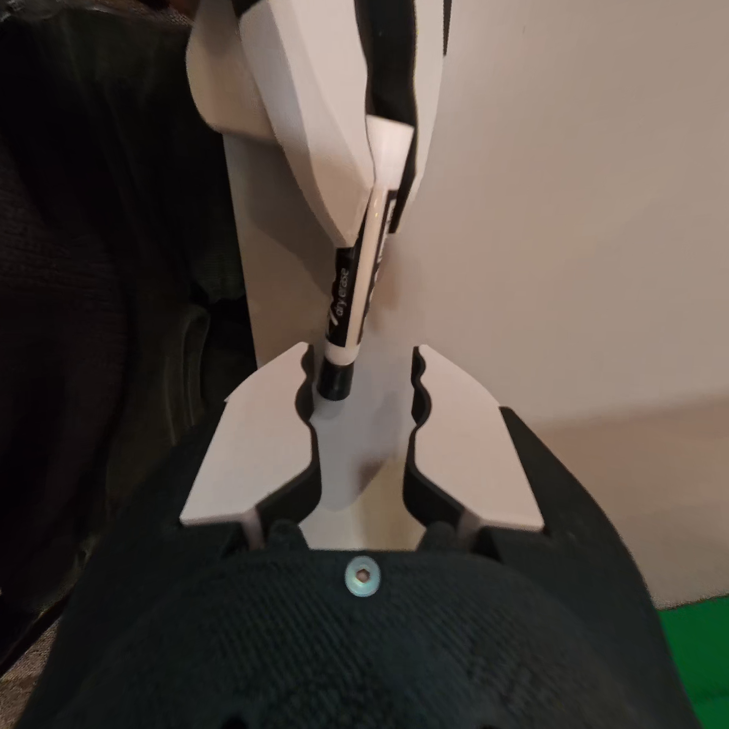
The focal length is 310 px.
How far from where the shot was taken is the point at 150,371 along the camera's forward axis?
0.721 feet

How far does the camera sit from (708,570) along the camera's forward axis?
21.1 cm

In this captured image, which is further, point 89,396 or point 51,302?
point 89,396

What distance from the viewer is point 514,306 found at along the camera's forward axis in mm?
179

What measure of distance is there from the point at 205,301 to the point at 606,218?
11.13 inches

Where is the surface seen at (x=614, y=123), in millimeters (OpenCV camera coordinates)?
(138, -133, 169)

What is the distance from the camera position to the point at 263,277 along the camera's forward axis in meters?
0.17

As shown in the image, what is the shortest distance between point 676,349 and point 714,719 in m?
0.19

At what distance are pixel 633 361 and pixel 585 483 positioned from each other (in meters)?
0.08

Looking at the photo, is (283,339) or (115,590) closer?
(115,590)

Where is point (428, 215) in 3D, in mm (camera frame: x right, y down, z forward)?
(35, -82, 169)

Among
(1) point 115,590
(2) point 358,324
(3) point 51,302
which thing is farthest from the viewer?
(3) point 51,302

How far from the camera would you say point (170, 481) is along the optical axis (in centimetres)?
6.9

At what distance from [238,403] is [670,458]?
0.866 feet

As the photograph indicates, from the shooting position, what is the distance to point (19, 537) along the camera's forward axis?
18.8cm

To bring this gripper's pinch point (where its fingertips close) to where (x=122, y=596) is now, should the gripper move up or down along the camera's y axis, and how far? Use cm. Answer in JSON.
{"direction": "down", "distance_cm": 4.5}

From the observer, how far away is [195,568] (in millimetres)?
54

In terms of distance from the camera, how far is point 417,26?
0.09 meters

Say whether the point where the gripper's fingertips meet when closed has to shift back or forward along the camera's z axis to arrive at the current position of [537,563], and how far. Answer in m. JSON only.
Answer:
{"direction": "back", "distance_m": 0.089}

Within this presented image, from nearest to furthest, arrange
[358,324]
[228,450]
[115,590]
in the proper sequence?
[115,590]
[228,450]
[358,324]

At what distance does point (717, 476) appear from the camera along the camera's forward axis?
202mm

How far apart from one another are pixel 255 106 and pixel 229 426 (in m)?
0.09

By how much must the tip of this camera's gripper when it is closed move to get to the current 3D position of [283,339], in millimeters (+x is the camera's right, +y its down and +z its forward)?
(-46, -7, 27)

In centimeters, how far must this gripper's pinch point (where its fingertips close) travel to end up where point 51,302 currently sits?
16.8

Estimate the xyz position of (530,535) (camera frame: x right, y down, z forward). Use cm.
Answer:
(3.3, 3.4, 6.1)

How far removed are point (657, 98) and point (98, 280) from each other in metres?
0.34

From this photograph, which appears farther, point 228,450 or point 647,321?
point 647,321
